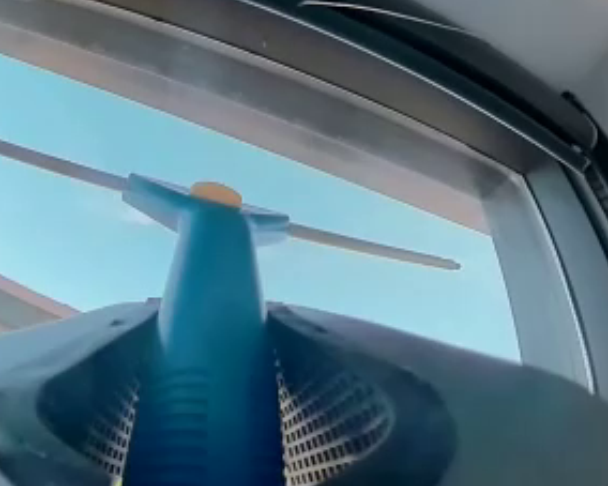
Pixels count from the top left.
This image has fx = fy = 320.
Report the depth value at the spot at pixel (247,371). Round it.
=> Around 10 cm.
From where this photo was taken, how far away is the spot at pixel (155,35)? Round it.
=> Its depth is about 27 cm.
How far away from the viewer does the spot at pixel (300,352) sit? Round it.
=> About 10 cm.
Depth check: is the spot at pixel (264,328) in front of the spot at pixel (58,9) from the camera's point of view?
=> Yes
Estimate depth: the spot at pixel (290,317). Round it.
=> Roughly 11 cm.
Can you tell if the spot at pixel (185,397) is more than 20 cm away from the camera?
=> No
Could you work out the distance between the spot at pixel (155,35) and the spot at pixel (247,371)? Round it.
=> They're about 34 cm apart.
